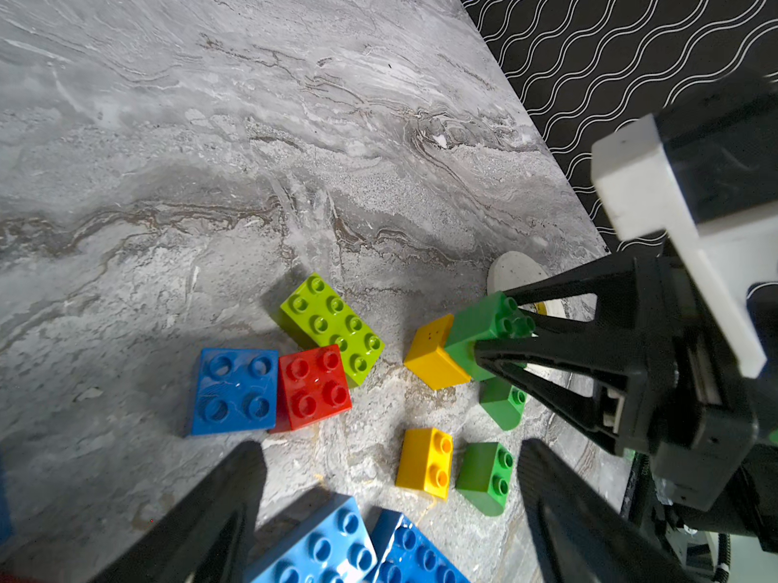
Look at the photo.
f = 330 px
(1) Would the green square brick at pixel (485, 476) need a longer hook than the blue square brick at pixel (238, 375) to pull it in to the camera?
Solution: Yes.
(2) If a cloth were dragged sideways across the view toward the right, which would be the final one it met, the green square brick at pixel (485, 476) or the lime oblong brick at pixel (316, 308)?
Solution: The green square brick.
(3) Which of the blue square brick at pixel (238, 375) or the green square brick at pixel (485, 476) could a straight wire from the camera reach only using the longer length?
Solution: The green square brick.
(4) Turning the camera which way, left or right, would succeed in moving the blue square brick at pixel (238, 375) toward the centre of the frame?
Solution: Left.
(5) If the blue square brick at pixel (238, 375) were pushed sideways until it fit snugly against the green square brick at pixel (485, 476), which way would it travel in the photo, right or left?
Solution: Right.
